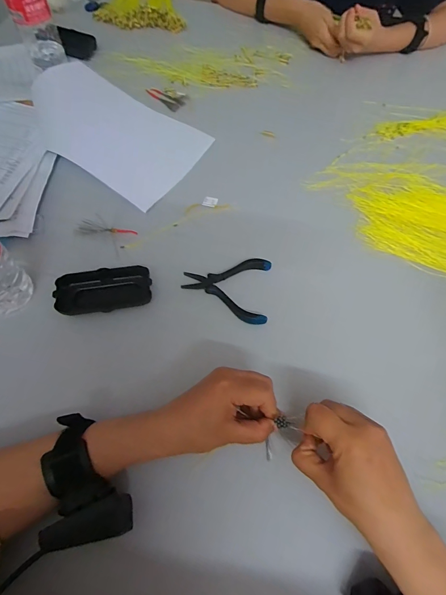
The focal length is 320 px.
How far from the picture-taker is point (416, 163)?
0.567 metres

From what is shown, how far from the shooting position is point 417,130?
1.989 feet

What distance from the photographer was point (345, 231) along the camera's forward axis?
0.481m

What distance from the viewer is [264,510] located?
0.347 metres

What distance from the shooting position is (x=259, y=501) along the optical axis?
35.1cm

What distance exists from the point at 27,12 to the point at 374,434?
2.499 ft

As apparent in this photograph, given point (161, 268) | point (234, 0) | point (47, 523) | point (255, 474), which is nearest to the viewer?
point (47, 523)

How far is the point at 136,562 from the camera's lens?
0.321m

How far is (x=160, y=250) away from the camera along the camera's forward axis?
45.0 centimetres

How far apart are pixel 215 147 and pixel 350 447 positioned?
491mm

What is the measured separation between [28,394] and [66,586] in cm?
18.4

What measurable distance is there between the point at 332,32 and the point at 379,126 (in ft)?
0.772

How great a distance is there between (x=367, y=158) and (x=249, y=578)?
2.013 ft

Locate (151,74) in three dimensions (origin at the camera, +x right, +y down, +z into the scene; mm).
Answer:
(-138, -430, 626)

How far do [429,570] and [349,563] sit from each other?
9.6 cm

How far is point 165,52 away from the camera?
2.164 feet

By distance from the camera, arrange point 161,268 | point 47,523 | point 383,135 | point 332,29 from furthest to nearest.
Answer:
point 332,29 > point 383,135 > point 161,268 > point 47,523

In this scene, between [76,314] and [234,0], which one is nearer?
[76,314]

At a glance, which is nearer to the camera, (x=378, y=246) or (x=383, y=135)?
(x=378, y=246)

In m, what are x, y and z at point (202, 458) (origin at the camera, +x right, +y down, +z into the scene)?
(-0.022, 0.179, 0.361)

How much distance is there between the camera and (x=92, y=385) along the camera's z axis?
0.372 meters

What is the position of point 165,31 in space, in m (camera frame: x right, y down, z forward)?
(-0.123, -0.566, 0.691)

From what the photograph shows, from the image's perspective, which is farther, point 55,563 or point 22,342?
point 22,342
